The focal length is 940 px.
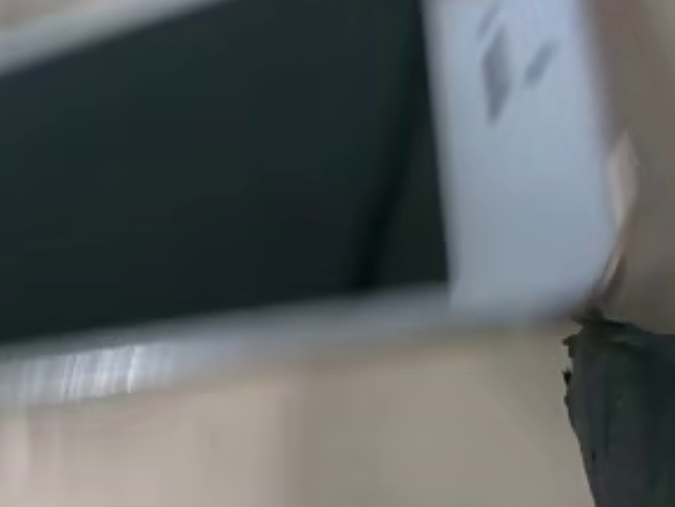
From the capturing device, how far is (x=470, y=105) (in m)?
0.107

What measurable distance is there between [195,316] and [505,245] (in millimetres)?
39

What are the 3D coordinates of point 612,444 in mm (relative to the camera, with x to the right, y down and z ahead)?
(25, 18, 92)

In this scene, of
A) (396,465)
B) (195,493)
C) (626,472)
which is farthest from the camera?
(195,493)

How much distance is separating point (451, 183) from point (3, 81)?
73mm

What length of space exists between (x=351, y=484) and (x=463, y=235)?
41 millimetres

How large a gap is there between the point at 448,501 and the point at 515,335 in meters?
0.022

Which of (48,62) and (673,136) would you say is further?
(48,62)

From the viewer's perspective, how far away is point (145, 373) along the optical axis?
0.119 metres

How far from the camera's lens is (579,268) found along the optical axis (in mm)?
100

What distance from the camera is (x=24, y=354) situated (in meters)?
0.126

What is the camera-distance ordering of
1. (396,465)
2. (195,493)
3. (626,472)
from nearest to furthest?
1. (626,472)
2. (396,465)
3. (195,493)

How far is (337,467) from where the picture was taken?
129 millimetres

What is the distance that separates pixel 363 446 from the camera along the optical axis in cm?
12.6

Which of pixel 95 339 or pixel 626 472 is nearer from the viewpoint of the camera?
pixel 626 472

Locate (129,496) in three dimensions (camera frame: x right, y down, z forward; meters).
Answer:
(-0.036, 0.043, 0.159)

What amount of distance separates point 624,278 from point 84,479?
0.353 feet

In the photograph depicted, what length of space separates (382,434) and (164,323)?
0.104 ft

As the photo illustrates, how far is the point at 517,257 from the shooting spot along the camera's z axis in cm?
10.3

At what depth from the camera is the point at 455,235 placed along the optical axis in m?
0.105

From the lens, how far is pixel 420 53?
0.363 ft

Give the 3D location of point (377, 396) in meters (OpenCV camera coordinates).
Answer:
(0.005, 0.019, 0.124)
